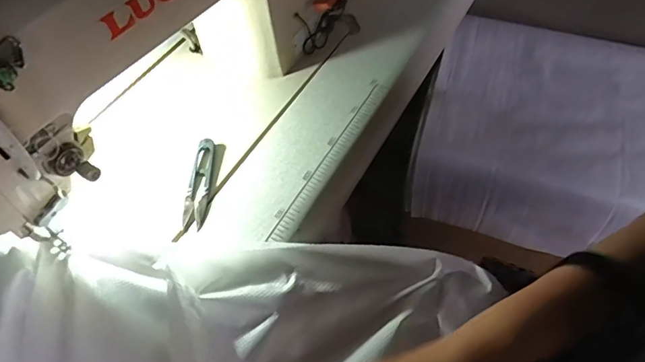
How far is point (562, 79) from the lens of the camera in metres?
0.836

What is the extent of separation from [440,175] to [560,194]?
187 millimetres

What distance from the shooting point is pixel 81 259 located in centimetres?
43.6

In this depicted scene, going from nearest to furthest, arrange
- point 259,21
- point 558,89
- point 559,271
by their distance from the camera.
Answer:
point 559,271 < point 259,21 < point 558,89

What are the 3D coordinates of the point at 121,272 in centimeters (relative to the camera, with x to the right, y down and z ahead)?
(-17.4, 7.9, 42.3)

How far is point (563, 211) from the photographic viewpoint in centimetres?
74.5

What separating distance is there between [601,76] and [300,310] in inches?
29.44

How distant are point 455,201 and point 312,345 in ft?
1.618

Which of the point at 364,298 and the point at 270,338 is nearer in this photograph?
the point at 270,338

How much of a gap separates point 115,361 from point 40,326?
70 mm

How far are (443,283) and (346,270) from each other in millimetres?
102

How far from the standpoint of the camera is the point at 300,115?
20.88 inches

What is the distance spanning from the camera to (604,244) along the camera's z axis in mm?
373

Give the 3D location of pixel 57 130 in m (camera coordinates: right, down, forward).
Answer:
(-0.185, -0.035, 0.340)

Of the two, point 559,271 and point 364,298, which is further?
point 364,298

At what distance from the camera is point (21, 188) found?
13.57 inches

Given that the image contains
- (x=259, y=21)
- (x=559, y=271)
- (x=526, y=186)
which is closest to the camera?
(x=559, y=271)

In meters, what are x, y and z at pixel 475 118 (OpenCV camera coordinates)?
(0.261, -0.107, 0.789)

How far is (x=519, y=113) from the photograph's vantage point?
80.2 centimetres

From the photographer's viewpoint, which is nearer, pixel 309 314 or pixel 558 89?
pixel 309 314

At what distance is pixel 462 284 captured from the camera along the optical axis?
45.6 cm

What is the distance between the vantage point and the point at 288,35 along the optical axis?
0.549m

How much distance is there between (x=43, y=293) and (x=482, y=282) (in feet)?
1.285
